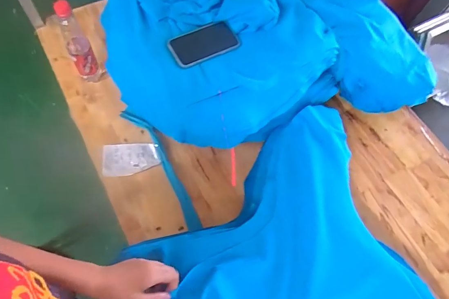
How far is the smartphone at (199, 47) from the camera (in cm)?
63.1
